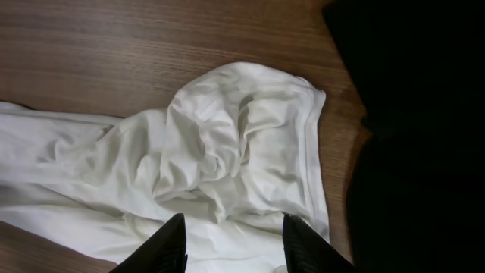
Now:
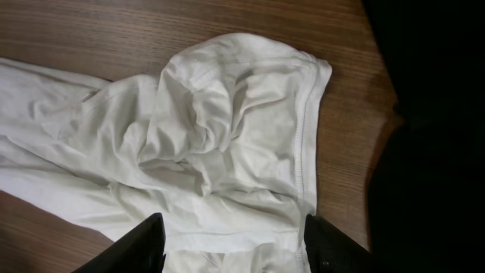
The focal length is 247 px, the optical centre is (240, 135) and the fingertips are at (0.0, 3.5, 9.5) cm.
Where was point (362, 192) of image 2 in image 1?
[341, 203]
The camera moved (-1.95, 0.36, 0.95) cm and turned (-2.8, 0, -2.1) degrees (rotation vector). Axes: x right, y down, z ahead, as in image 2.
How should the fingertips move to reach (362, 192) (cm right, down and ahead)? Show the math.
Same point in image 1: (341, 203)
Lens distortion: small
With the camera's turn undone = (341, 203) rotated by (2.8, 0, 2.1) degrees = (337, 194)
Parallax in x = 337 − 362 = -25 px
Pixels from centre = 337 − 240 = 97 px
Depth = (focal length × move right − pixels from centre × move ahead) / parallax = (247 × (-1.95) − 97 × 0.95) / (-25) = (-481.65 − 92.15) / (-25) = -573.8 / (-25) = 23.0 cm
Right of the camera ≈ 11.5 cm
Down from the camera ≈ 5.4 cm
From the fingertips = (right, down, depth) − fingertips = (11.5, 5.4, 23.0) − (0.0, 3.5, 9.5) = (11.5, 1.9, 13.5) cm
Would the fingertips close on that exact spot? no
